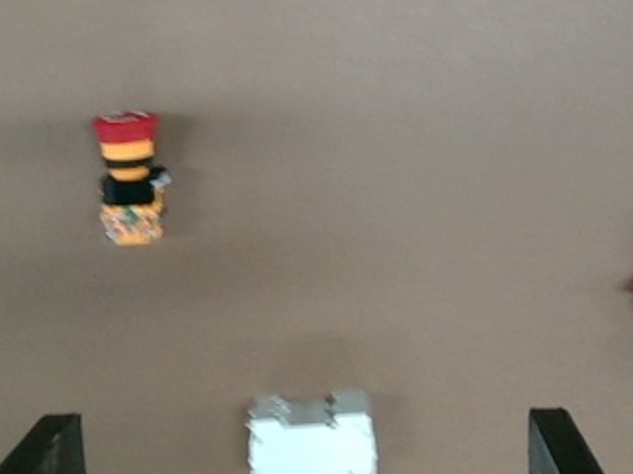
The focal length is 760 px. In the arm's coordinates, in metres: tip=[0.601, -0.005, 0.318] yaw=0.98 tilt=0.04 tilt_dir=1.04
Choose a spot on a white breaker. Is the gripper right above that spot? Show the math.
White breaker: at (309, 447)
Going straight down, the gripper lands at: (315, 186)
Offset right in the image ≈ -0.005 m
Offset up in the image ≈ -0.161 m
Image right, in the arm's axes = (cos(yaw), sin(yaw)) = (cos(0.98), sin(0.98)) = (0.557, 0.830)
Image up, in the arm's axes = (-sin(yaw), cos(yaw)) = (-0.830, 0.557)
Move = offset right × image right + offset up × image up = -0.005 × (0.557, 0.830) + (-0.161) × (-0.830, 0.557) = (0.131, -0.094) m
Goal = tip + move = (0.601, -0.005) + (0.131, -0.094) = (0.732, -0.099) m
Distance to move = √(0.131² + (-0.094)²) = 0.161 m
Lined up (within 0.02 m)? 0.161 ≥ 0.02, so no
